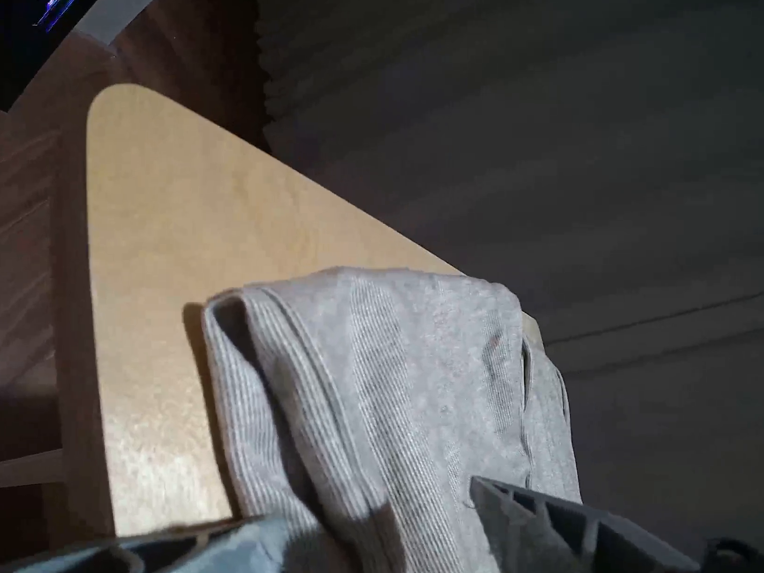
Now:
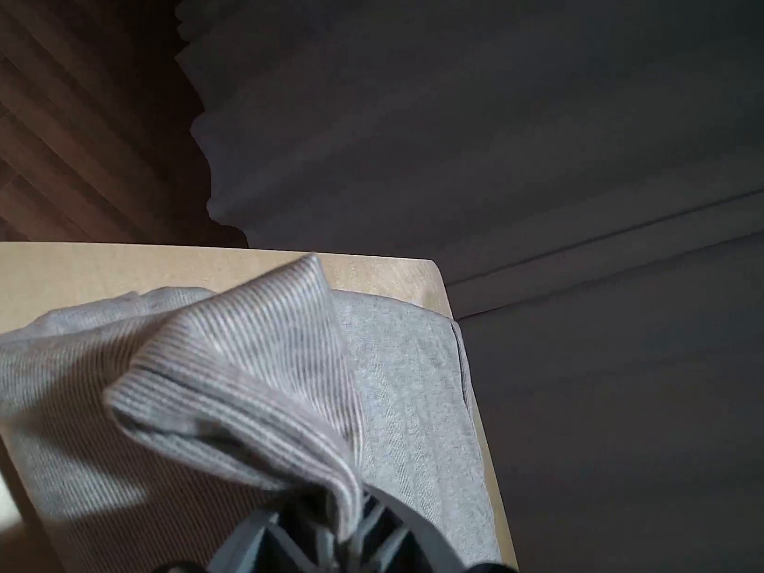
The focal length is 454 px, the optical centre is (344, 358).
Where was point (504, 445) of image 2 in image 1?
hidden
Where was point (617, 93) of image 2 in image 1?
[663, 201]
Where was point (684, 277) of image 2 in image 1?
[716, 362]
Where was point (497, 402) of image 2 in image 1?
hidden
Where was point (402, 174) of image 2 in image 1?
[468, 254]
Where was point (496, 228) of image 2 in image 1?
[551, 308]
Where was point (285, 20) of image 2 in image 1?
[372, 111]
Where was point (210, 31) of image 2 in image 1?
[298, 111]
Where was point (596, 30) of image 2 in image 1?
[649, 147]
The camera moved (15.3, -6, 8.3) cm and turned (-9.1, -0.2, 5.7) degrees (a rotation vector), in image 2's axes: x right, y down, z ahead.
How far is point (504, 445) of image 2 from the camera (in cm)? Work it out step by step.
In image 1: hidden, so can't triangulate
Estimated depth: about 99.8 cm
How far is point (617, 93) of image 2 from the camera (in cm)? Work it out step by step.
In image 1: (663, 201)
Lens distortion: too large to triangulate
Estimated depth: about 75.2 cm
